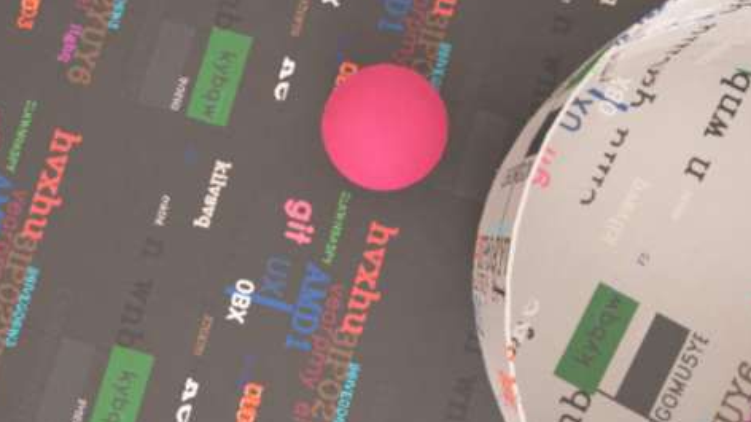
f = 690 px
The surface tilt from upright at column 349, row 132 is 52°.
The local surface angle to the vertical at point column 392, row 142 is 69°.
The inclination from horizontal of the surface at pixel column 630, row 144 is 0°.
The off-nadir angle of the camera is 2°.
